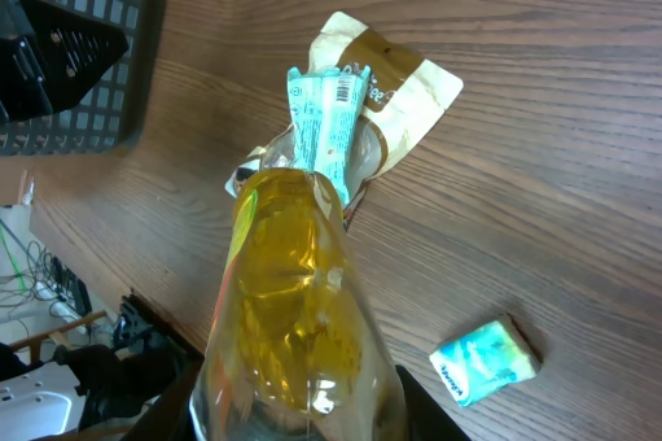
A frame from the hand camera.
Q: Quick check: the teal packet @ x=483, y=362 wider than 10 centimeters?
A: no
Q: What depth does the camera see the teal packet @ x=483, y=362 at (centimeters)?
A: 33.9 centimeters
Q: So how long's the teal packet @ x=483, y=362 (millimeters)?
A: 74 millimeters
